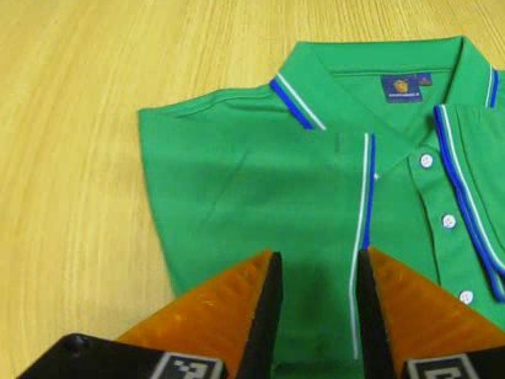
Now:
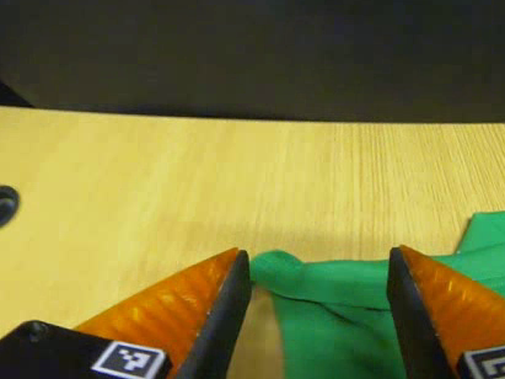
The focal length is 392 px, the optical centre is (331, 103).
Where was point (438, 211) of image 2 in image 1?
[271, 41]
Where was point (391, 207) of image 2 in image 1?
[231, 37]
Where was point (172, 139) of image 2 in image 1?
[67, 3]
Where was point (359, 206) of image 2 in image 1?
[205, 36]
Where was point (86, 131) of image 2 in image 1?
[2, 10]
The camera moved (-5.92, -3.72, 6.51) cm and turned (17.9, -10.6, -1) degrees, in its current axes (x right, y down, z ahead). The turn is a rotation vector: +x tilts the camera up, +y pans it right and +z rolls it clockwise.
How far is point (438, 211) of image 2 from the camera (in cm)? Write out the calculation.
In image 1: (271, 41)
Lens distortion: too large to triangulate
Depth ≈ 22.3 cm
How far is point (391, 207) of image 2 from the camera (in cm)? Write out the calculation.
In image 1: (231, 37)
Lens distortion: too large to triangulate
Depth ≈ 22.6 cm
